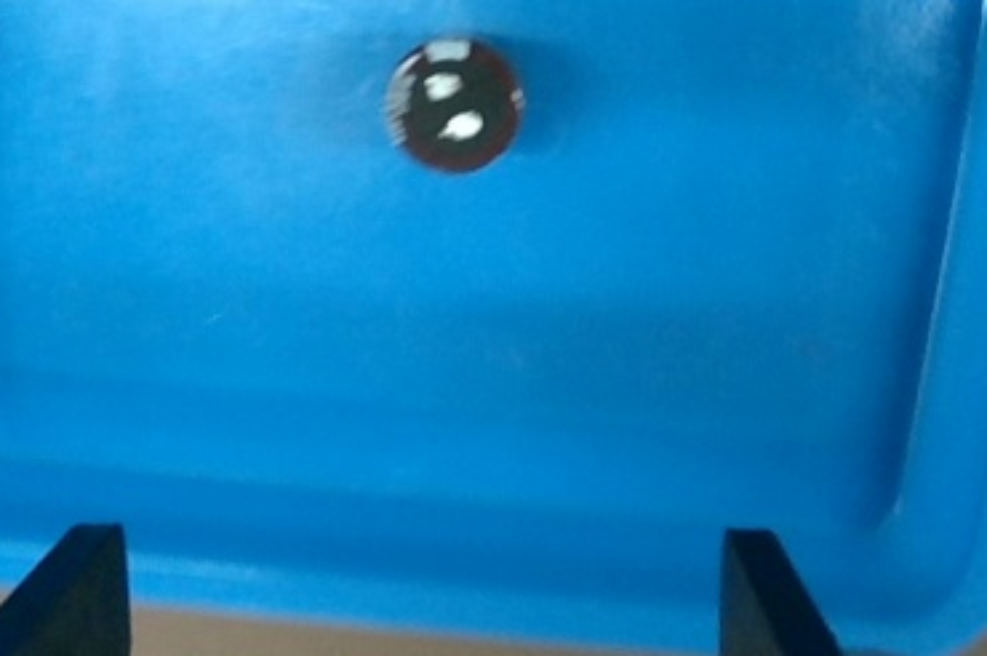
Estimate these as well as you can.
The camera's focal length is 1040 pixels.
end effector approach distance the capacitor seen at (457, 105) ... 71 millimetres.
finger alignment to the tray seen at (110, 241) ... Left by 95 millimetres; up by 39 millimetres.
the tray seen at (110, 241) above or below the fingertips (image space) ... Above.
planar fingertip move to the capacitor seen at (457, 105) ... Right by 3 millimetres; up by 77 millimetres.
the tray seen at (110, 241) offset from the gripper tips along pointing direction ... 126 millimetres.
